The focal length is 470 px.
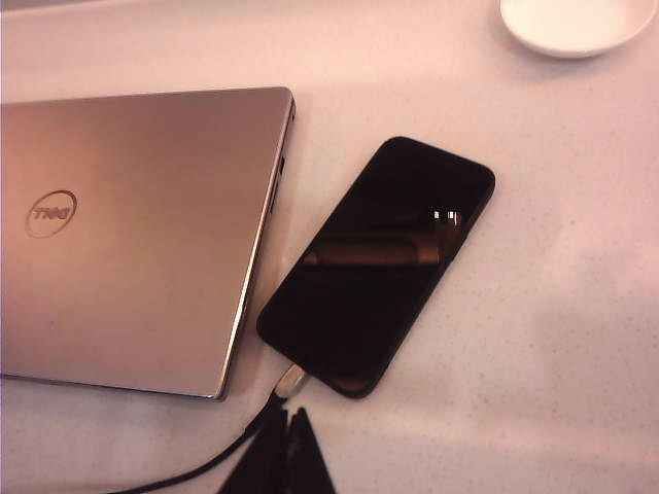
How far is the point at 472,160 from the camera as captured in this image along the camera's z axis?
0.31 meters

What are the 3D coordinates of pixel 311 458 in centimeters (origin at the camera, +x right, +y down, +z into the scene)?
(-0.4, 3.7, 8.2)

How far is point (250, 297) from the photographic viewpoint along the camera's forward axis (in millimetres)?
285

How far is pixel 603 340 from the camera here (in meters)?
0.24

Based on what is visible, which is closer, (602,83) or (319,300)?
(319,300)

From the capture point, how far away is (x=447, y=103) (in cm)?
34.1

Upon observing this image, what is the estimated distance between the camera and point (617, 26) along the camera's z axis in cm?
33.4

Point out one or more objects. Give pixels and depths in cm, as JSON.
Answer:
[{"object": "phone", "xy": [376, 262], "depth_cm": 28.0}]

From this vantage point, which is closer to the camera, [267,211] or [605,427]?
[605,427]

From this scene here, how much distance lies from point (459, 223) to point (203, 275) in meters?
0.16

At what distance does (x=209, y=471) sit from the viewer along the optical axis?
25.1cm

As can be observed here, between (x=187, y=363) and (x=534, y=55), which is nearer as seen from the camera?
(x=187, y=363)

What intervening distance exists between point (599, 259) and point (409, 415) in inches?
5.44

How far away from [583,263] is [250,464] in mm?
243

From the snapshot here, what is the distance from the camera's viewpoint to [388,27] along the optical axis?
0.39 meters

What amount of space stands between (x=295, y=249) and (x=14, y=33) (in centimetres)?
44.8

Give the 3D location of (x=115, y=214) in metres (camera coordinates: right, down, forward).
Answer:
(-0.151, -0.021, 0.324)

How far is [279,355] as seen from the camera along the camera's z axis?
27.3cm
